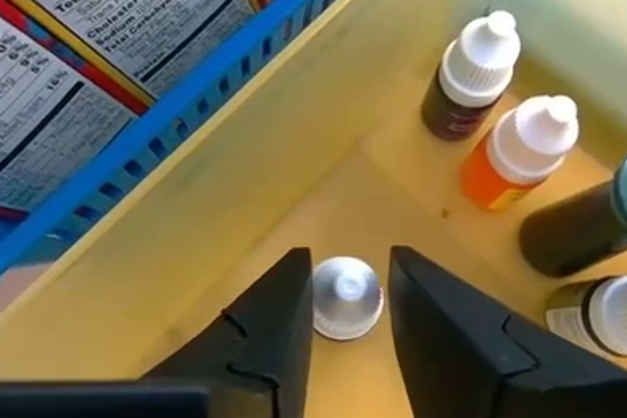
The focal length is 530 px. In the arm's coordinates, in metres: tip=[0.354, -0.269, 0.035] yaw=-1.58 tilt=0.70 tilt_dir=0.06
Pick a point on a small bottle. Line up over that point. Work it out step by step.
Small bottle: pixel (345, 297)
Where the gripper would land: (360, 275)
Offset right in the image ≈ -0.003 m
Offset up in the image ≈ -0.004 m
Image right, in the arm's axes = (cos(yaw), sin(yaw)) = (cos(-1.58), sin(-1.58)) = (-0.009, -1.000)
Image up, in the arm's axes = (-sin(yaw), cos(yaw)) = (1.000, -0.009)
Move = offset right × image right + offset up × image up = -0.003 × (-0.009, -1.000) + (-0.004) × (1.000, -0.009) = (-0.004, 0.003) m
Goal = tip + move = (0.354, -0.269) + (-0.004, 0.003) = (0.350, -0.266) m
Distance to move = √((-0.004)² + 0.003²) = 0.005 m
Lined up already (within 0.02 m)? 0.005 < 0.02, so yes
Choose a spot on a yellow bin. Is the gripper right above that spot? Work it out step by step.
Yellow bin: pixel (282, 204)
Where the gripper would land: (360, 275)
Offset right in the image ≈ -0.019 m
Offset up in the image ≈ 0.025 m
Image right, in the arm's axes = (cos(yaw), sin(yaw)) = (cos(-1.58), sin(-1.58)) = (-0.009, -1.000)
Image up, in the arm's axes = (-sin(yaw), cos(yaw)) = (1.000, -0.009)
Move = offset right × image right + offset up × image up = -0.019 × (-0.009, -1.000) + 0.025 × (1.000, -0.009) = (0.025, 0.019) m
Goal = tip + move = (0.354, -0.269) + (0.025, 0.019) = (0.379, -0.250) m
Distance to move = √(0.025² + 0.019²) = 0.031 m
Lined up (within 0.02 m)? 0.031 ≥ 0.02, so no
